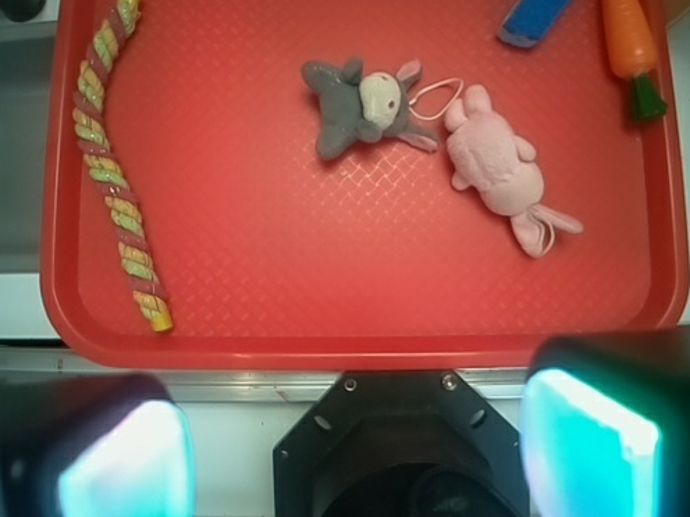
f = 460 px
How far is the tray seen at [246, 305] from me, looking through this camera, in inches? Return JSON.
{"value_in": 11.7}
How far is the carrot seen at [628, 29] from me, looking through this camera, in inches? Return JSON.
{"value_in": 11.0}
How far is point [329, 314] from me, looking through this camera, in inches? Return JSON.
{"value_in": 11.7}
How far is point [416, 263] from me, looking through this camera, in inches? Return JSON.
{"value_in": 11.7}
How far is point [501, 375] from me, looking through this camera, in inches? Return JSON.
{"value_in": 11.4}
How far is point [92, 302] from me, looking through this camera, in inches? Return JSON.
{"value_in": 11.8}
